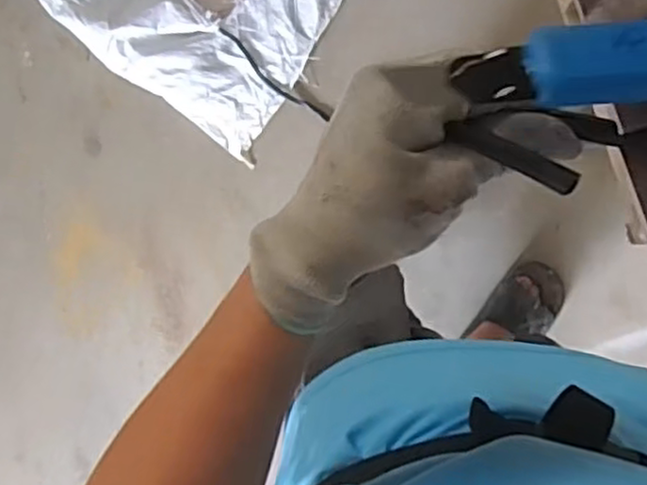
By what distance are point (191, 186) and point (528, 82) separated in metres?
1.15

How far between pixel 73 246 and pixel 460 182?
4.127ft

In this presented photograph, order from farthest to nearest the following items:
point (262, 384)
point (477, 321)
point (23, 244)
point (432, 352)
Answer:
point (23, 244), point (477, 321), point (432, 352), point (262, 384)

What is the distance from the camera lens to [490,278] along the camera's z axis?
49.96 inches

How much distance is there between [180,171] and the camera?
1324 millimetres

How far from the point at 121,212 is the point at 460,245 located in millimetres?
656

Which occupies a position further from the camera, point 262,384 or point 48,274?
point 48,274

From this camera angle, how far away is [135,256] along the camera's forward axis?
139.3cm

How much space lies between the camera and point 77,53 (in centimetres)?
130.0

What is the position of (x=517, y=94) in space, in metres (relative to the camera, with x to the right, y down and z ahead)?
(0.062, -0.049, 0.222)

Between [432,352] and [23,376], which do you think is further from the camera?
[23,376]

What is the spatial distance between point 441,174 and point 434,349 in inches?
10.74

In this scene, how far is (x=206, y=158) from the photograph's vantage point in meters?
1.30

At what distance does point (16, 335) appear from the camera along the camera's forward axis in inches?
57.30

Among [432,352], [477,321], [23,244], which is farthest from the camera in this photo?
[23,244]

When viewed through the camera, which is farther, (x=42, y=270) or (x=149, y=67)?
(x=42, y=270)

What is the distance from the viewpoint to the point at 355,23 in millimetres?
1262

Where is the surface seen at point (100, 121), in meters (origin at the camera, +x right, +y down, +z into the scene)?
(-0.441, -0.240, 1.314)

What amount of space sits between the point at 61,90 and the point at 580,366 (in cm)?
115.6

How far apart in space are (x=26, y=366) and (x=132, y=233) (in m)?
0.36

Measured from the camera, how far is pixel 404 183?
0.891ft

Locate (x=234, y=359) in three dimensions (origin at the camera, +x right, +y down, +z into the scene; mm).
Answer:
(-39, 46, 306)

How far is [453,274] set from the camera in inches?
49.69
